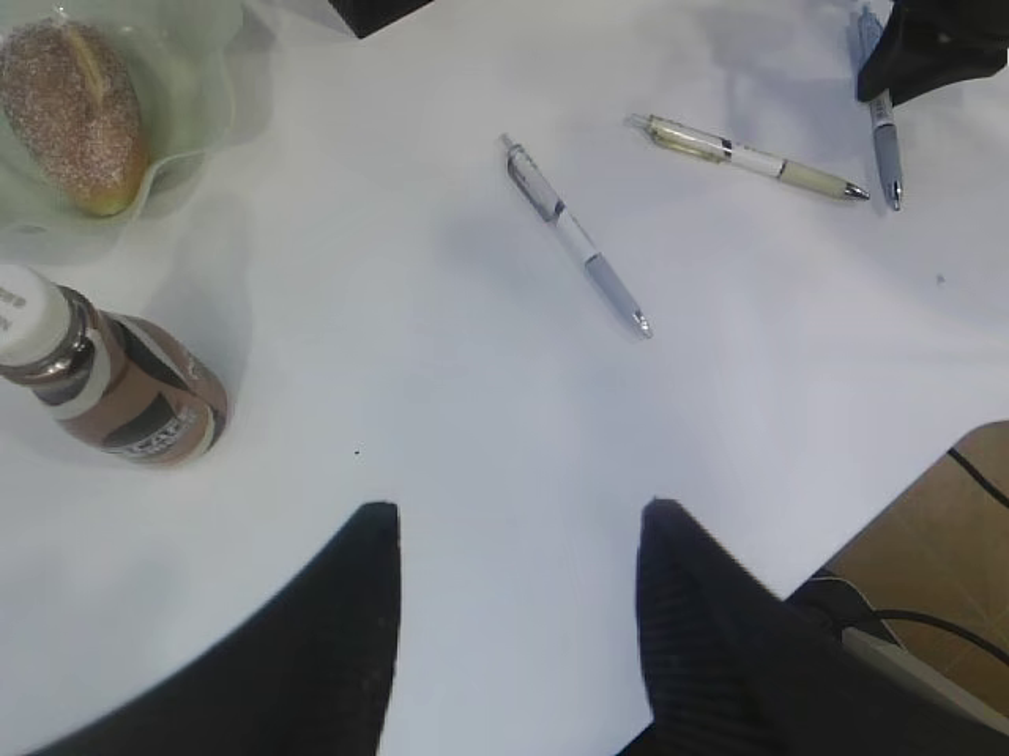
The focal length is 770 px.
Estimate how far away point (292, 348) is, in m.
0.420
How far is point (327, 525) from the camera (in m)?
0.393
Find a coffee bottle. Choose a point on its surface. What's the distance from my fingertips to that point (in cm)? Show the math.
Where the fingertips would meet: pixel (519, 555), depth ≈ 12.0 cm
Coffee bottle: pixel (117, 381), depth ≈ 29.9 cm
Ahead = object depth - fingertip depth = 29.9 - 12.0 = 17.9 cm
Right of the fingertips ≈ -15.0 cm
Down from the fingertips ≈ -2.0 cm
Total distance = √(ahead² + right² + down²) = √(17.9² + (-15.0)² + (-2.0)²) = 23.4 cm
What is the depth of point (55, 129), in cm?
38.9
